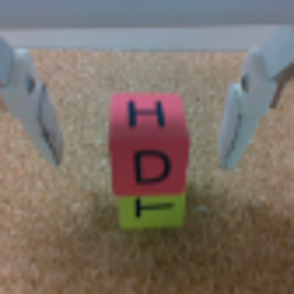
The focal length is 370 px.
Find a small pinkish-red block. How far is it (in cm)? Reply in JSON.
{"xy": [148, 141], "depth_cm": 15.4}
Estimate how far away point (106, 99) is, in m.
0.309
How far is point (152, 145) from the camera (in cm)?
15.5
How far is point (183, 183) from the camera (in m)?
0.170
